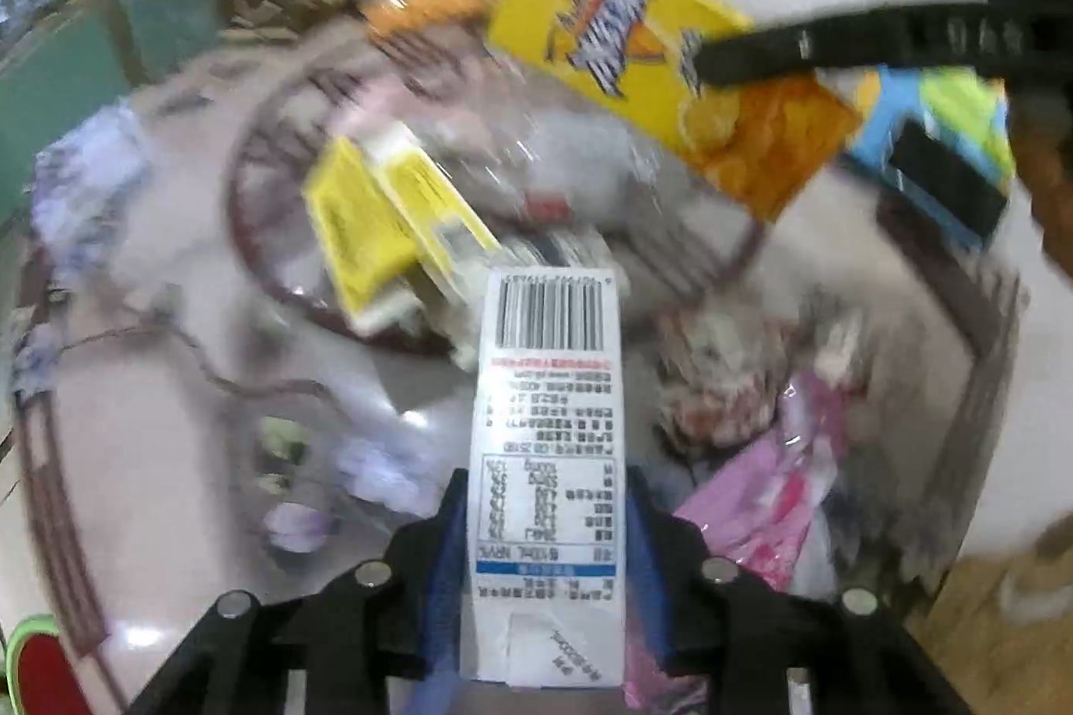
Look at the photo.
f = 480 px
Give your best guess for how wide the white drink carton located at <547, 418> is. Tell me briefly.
Probably around 3.6 centimetres.

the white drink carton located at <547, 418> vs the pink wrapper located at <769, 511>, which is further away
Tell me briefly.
the pink wrapper

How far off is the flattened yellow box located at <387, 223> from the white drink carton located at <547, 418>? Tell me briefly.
Around 12.2 centimetres.

